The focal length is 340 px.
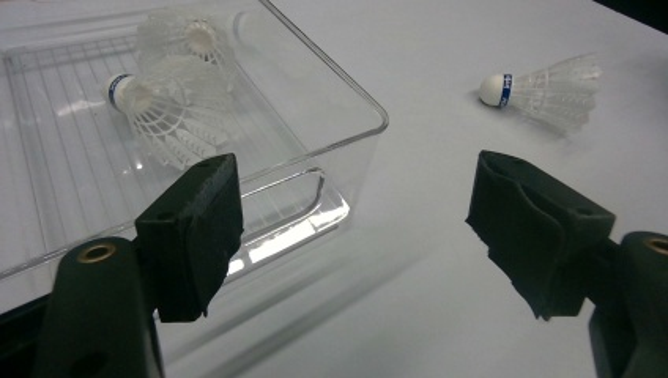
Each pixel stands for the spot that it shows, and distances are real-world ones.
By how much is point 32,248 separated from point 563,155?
1.173ft

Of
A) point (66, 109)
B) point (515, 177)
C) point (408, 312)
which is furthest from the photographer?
point (66, 109)

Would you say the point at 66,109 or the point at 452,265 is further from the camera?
the point at 66,109

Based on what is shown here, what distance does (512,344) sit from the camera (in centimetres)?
17.6

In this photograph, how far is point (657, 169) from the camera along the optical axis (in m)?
0.28

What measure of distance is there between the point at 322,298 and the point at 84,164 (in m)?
0.17

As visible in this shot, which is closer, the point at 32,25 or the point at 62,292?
the point at 62,292

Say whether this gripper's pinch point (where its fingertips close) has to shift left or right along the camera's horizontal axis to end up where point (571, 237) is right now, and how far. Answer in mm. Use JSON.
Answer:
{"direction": "right", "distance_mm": 40}

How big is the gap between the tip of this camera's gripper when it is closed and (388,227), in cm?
10.4

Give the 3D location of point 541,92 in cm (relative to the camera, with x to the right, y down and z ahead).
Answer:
(16.4, -7.7, 26.9)

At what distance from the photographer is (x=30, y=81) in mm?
245

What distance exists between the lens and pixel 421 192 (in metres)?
0.23

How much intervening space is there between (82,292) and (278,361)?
116mm

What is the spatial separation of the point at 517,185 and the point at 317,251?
12.8cm

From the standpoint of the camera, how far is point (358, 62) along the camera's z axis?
32.0cm

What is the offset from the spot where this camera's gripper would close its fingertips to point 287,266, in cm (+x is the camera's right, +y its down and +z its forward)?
(-3.5, 4.0, 7.4)

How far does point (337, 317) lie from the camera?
17.3 centimetres

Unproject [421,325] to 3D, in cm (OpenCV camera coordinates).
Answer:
(4.5, 7.0, 17.6)

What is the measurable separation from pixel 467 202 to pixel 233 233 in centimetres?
18.1

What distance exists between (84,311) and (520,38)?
1.549 ft

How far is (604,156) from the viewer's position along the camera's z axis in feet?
0.92

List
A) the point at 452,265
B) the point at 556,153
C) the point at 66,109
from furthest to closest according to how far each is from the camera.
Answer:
the point at 556,153, the point at 66,109, the point at 452,265

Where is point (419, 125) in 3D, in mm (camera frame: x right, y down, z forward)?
(69, -51, 274)

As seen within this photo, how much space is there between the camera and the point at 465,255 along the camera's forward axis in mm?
205

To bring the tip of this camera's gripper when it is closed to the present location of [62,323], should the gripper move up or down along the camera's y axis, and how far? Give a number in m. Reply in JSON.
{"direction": "down", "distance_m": 0.020}

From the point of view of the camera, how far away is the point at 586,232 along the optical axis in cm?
7.1

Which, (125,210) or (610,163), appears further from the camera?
(610,163)
